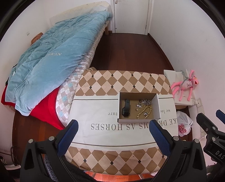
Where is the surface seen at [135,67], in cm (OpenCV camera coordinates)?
(32.8, -40.4, 117.2)

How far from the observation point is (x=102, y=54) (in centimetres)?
134.8

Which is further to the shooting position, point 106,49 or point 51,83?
point 106,49

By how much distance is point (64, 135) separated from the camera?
0.071 m

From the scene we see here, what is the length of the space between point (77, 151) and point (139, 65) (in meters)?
1.252

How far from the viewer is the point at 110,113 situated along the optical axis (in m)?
0.400

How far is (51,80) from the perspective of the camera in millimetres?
367

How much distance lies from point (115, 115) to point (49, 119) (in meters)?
0.455

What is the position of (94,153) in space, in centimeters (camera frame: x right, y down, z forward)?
(-8.0, 25.7, 31.0)

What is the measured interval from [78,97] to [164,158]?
21.89 inches

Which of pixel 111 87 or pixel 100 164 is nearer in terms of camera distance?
pixel 100 164

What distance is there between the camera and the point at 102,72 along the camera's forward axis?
1.725ft

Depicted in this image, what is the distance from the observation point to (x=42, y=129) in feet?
2.452

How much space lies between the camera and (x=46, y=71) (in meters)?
0.346

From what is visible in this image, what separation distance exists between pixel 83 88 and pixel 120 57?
1.020 metres

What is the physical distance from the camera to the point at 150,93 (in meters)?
0.367

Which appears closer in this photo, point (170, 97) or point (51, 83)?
point (51, 83)
